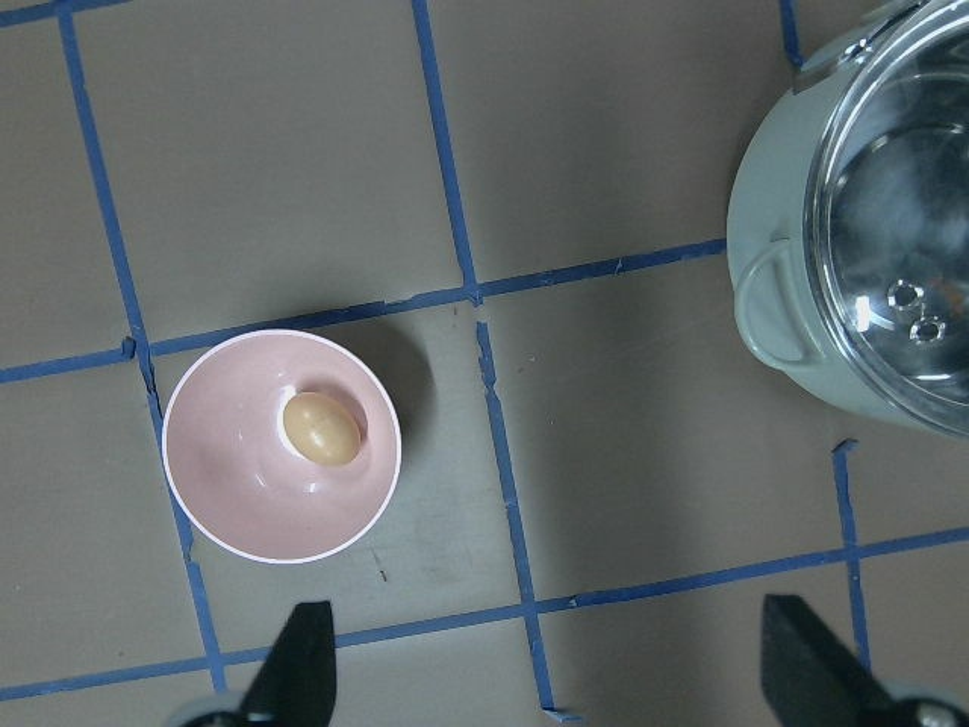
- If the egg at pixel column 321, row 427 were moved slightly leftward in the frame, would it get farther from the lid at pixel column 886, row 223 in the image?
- Yes
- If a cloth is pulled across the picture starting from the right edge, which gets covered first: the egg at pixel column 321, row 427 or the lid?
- The lid
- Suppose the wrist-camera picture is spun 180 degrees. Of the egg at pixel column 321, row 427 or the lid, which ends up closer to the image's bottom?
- The lid
